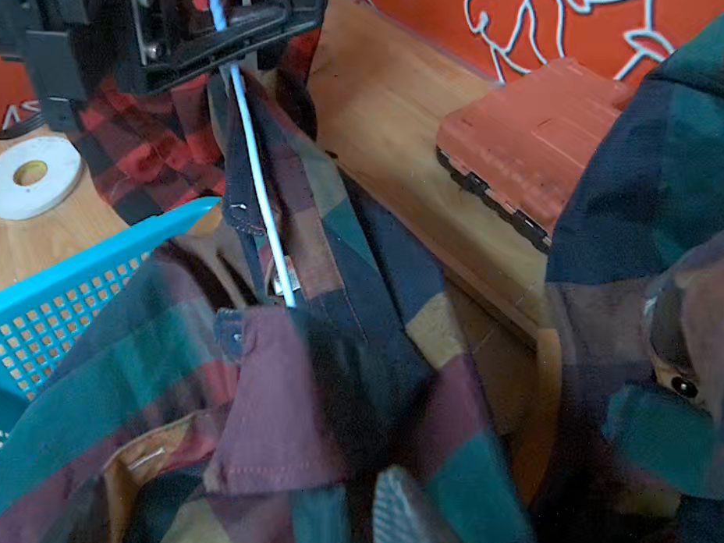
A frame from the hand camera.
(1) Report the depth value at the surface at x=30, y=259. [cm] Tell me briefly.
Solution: About 50.1 centimeters from the camera.
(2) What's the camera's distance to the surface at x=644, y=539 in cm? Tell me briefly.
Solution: About 36.6 centimeters.
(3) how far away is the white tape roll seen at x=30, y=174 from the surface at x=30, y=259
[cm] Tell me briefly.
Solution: roughly 12.5 centimeters
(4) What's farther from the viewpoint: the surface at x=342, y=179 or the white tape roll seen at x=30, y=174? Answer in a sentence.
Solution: The white tape roll seen at x=30, y=174 is the farther one.
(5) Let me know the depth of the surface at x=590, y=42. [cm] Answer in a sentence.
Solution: The camera is 61.7 centimeters from the surface at x=590, y=42.
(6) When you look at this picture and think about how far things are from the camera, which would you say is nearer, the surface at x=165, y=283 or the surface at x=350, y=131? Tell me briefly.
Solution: the surface at x=165, y=283
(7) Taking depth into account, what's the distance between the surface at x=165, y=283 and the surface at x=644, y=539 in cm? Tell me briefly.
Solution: Roughly 30.9 centimeters.
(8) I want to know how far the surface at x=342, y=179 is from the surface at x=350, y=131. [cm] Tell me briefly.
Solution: Straight line: 36.0 centimeters.
